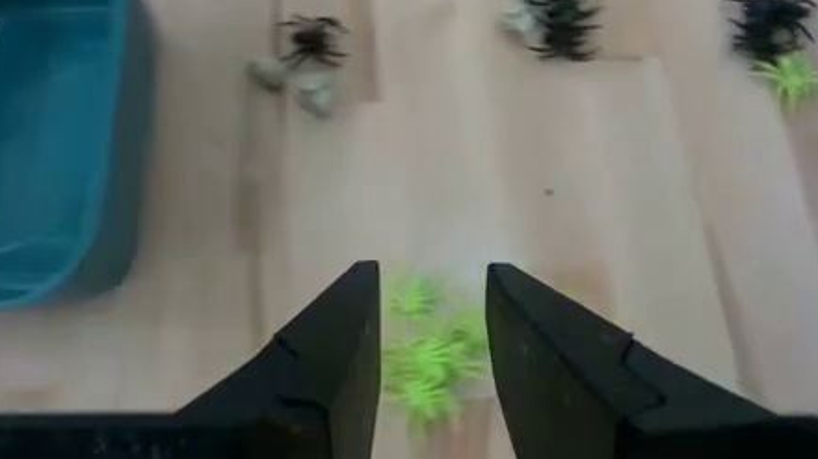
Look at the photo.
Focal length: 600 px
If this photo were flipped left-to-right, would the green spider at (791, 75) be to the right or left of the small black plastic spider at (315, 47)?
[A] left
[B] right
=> [A] left
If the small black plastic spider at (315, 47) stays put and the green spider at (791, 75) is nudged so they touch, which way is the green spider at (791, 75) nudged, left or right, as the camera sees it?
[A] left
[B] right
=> [A] left
